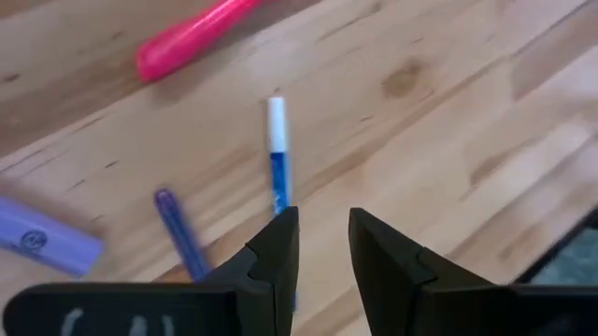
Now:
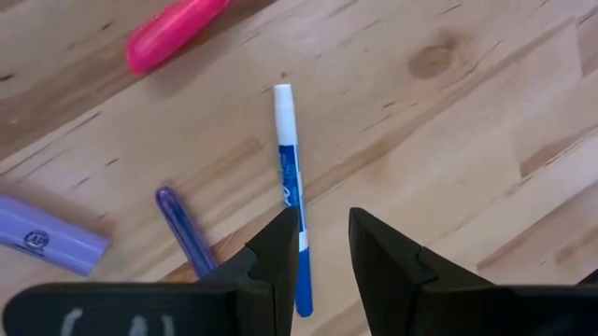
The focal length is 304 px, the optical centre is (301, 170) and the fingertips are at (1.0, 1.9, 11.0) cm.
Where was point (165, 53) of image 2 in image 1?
[175, 63]
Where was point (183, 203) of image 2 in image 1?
[178, 206]
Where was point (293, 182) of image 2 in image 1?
[282, 187]
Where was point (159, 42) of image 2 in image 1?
[171, 52]
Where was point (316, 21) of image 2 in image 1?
[307, 43]
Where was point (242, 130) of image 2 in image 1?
[236, 139]
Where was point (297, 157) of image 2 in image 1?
[286, 164]
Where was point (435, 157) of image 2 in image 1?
[402, 166]
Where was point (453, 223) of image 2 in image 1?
[417, 226]
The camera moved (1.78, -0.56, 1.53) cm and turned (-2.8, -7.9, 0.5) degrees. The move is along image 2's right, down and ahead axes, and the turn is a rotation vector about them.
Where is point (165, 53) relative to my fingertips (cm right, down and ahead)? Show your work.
In image 1: (175, 63)
Lens distortion: small
Without the rotation = (175, 63) rotated by (2.8, 7.9, -0.5) degrees = (219, 52)
Shift in x = 219 − 165 = 54 px
Pixels from centre = 219 − 301 = -82 px
Depth = (focal length × move right − pixels from centre × move ahead) ÷ shift = (304 × 1.78 − (-82) × 1.53) ÷ 54 = (541.12 − (-125.46)) ÷ 54 = 666.58 ÷ 54 = 12.3 cm
Right of the camera = (x − centre x) × depth ÷ focal length = (165 − 301) × 12.3 ÷ 304 = -5.5 cm
Down from the camera = (y − centre y) × depth ÷ focal length = (53 − 170) × 12.3 ÷ 304 = -4.7 cm
From the fingertips = (right, down, depth) − fingertips = (-5.5, -4.7, 12.3) − (1.0, 1.9, 11.0) = (-6.5, -6.6, 1.3) cm
If I closed now, would that point be between the fingertips? no
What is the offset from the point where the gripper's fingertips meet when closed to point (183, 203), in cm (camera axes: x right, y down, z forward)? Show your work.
In image 1: (178, 206)
Lens distortion: small
Without the rotation = (178, 206) rotated by (2.8, 7.9, -0.5) degrees = (225, 191)
Shift in x = 225 − 183 = 42 px
Pixels from centre = 225 − 301 = -76 px
Depth = (focal length × move right − pixels from centre × move ahead) ÷ shift = (304 × 1.78 − (-76) × 1.53) ÷ 42 = (541.12 − (-116.28)) ÷ 42 = 657.4 ÷ 42 = 15.7 cm
Right of the camera = (x − centre x) × depth ÷ focal length = (183 − 301) × 15.7 ÷ 304 = -6.1 cm
Down from the camera = (y − centre y) × depth ÷ focal length = (203 − 170) × 15.7 ÷ 304 = 1.7 cm
From the fingertips = (right, down, depth) − fingertips = (-6.1, 1.7, 15.7) − (1.0, 1.9, 11.0) = (-7.1, -0.2, 4.7) cm
If I closed now, would that point be between the fingertips? no
